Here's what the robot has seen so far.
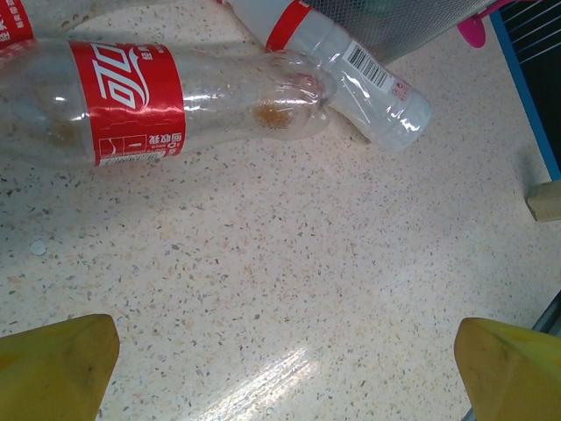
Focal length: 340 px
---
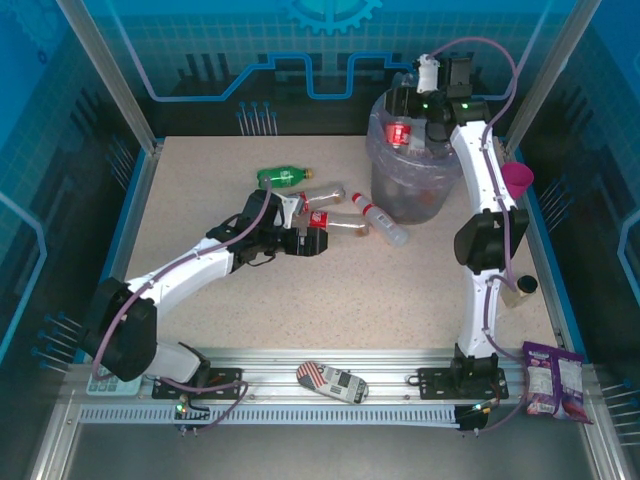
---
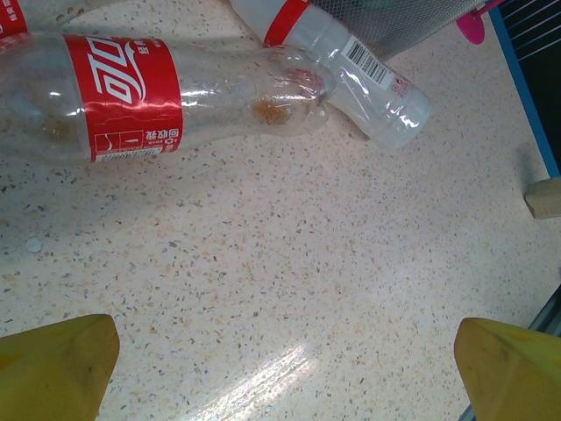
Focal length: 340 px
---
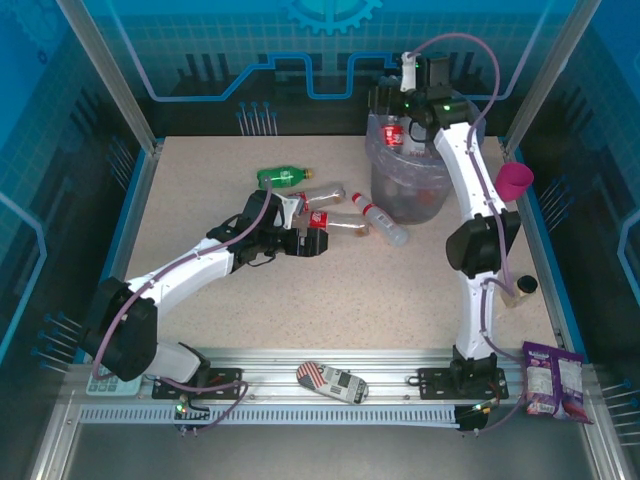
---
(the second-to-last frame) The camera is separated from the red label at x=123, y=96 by 0.157 m.
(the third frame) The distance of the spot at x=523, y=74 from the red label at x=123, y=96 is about 0.662 m.
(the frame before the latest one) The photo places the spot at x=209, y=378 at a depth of 0.211 m.
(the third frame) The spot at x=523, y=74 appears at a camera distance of 0.572 m.
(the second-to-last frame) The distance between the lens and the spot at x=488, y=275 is 0.391 m.
